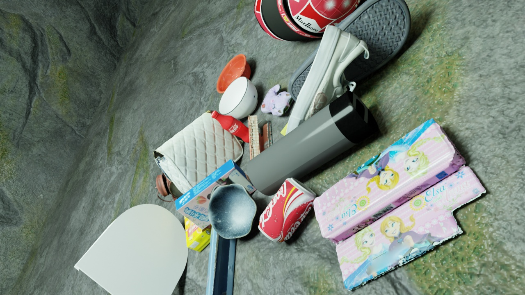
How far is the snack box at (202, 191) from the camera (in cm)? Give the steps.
Opposite edges: (185, 217), (244, 173)
Real size ≈ 15.7 cm
Size in pixels = √((244 - 185)² + (217 - 173)²) = 74 px
Focal length ≈ 380 px
Distance = focal length · real size / size in pixels = 380 · 15.7 / 74 = 80.6 cm
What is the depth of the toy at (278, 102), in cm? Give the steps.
Opposite edges: (279, 84), (264, 113)
Real size ≈ 7.5 cm
Size in pixels = √((279 - 264)² + (113 - 84)²) = 33 px
Distance = focal length · real size / size in pixels = 380 · 7.5 / 33 = 86.4 cm
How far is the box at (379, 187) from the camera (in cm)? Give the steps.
Opposite edges: (338, 261), (473, 170)
Real size ≈ 22.8 cm
Size in pixels = √((473 - 338)² + (261 - 170)²) = 163 px
Distance = focal length · real size / size in pixels = 380 · 22.8 / 163 = 53.2 cm
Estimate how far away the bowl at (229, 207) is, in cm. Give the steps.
Opposite edges: (232, 183), (232, 239)
Real size ≈ 11.2 cm
Size in pixels = 239 - 183 = 56 px
Distance = focal length · real size / size in pixels = 380 · 11.2 / 56 = 76.0 cm
